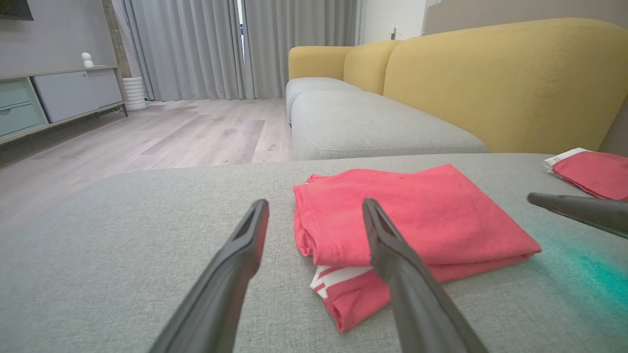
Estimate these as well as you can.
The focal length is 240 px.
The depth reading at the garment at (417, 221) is 22 centimeters.
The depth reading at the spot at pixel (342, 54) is 247 centimeters.
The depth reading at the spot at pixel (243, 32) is 306 centimeters.
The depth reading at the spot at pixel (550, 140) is 62 centimeters.
